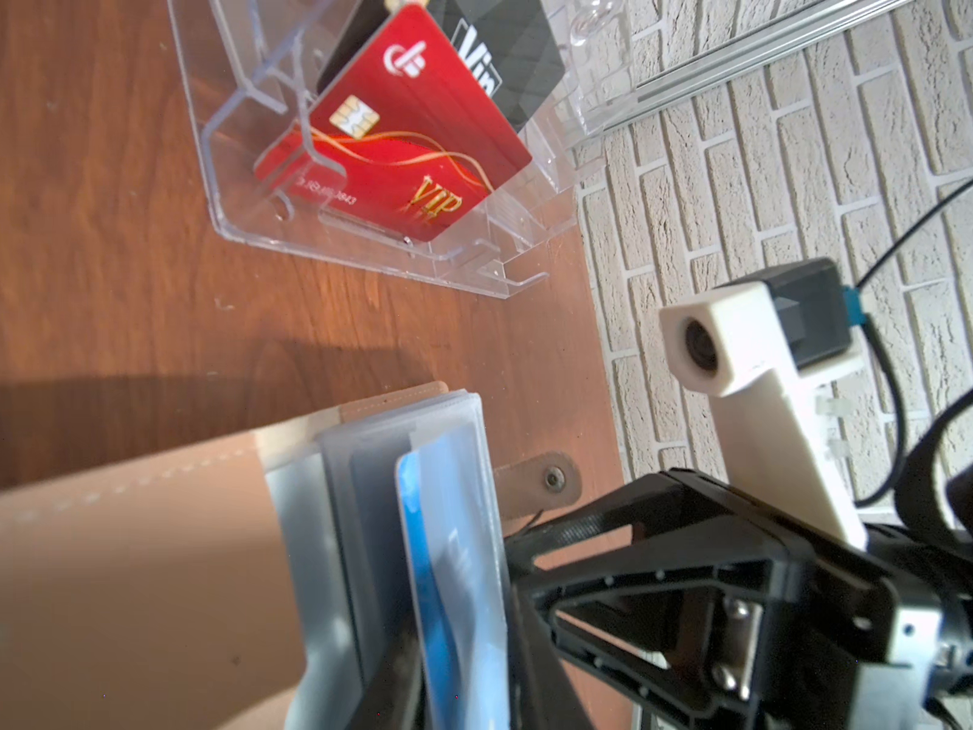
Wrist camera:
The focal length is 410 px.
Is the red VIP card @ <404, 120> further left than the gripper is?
yes
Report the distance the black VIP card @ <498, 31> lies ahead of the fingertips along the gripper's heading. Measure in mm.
76 millimeters
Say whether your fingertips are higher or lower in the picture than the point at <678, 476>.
lower
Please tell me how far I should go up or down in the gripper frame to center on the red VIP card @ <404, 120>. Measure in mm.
up: 96 millimeters
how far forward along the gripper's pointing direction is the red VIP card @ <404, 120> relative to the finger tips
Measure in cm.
6.2 centimeters
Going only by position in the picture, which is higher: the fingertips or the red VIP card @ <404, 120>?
the red VIP card @ <404, 120>
